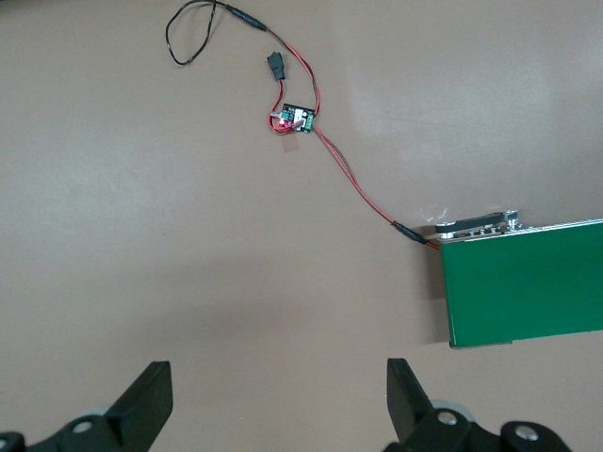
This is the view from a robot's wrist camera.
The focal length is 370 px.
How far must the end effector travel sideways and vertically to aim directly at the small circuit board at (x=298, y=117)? right by 0.000 meters, up by 0.197 meters
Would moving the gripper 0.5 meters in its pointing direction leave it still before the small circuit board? no
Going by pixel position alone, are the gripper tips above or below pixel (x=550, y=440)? above
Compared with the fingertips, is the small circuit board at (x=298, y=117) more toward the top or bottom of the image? top
